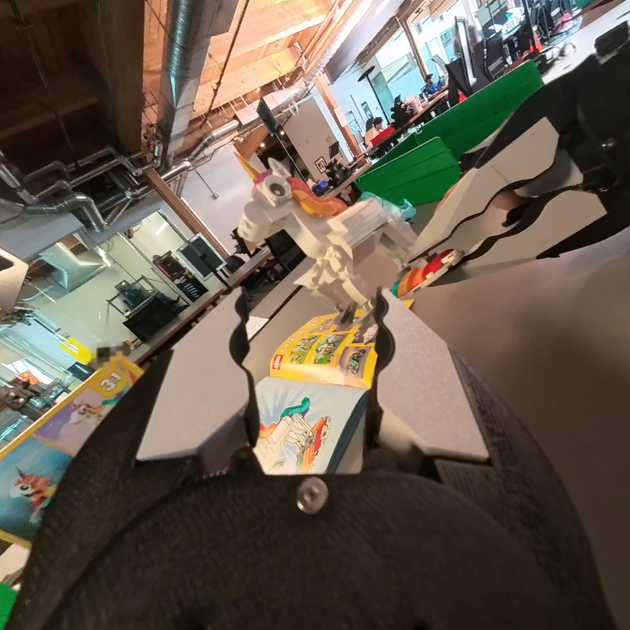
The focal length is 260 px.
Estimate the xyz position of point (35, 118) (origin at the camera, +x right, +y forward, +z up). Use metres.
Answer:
(-3.015, 2.852, 2.119)

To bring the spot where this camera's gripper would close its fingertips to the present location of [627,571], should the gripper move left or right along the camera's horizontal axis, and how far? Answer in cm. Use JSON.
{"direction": "right", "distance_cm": 11.0}

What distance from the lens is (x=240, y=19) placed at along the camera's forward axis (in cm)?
325.2

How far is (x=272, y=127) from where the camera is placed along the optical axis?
3017mm

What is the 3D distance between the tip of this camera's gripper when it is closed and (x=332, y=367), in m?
0.139

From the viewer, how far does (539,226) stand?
159 mm

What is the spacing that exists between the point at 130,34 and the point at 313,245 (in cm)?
389.2

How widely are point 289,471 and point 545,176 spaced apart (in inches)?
10.79

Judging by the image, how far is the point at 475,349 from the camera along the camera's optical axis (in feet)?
0.652

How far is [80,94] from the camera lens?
10.103ft

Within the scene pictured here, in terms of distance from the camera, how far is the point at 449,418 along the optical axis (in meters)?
0.069

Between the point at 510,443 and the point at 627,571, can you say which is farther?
the point at 627,571

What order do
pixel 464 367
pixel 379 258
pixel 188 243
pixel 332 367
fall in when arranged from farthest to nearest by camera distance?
1. pixel 188 243
2. pixel 379 258
3. pixel 332 367
4. pixel 464 367

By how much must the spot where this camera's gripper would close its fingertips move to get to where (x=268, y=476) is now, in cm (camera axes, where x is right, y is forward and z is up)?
(-1.0, -9.9, -4.7)

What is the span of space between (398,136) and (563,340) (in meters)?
4.862

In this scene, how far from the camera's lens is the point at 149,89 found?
3.590m

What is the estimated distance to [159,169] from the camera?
478.4cm

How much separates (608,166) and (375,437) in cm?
20.0

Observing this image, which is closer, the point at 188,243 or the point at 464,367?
the point at 464,367

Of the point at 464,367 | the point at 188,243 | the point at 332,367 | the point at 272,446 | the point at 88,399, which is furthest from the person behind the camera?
the point at 188,243

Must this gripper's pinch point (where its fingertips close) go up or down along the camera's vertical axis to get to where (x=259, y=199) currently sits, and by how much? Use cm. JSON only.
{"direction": "up", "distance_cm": 4.8}

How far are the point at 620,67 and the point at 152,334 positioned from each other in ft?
11.146

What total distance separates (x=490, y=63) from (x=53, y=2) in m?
5.100

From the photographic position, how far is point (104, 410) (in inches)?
12.48

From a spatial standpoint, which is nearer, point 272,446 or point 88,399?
point 272,446

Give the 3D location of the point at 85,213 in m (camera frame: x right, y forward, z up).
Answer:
(-3.680, 4.238, 1.628)

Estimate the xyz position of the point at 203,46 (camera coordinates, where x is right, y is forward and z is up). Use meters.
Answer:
(-1.154, 2.738, 2.778)
